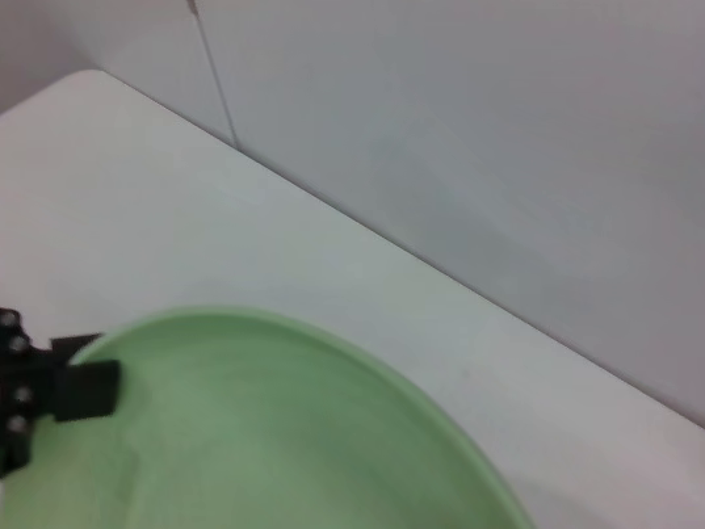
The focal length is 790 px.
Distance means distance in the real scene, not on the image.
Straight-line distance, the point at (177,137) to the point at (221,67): 4.3 inches.
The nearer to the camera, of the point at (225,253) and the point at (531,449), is the point at (531,449).
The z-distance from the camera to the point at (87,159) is 25.6 inches.
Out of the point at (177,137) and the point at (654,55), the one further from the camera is the point at (177,137).
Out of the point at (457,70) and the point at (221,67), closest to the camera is the point at (457,70).
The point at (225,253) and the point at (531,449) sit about 9.8 inches from each other.
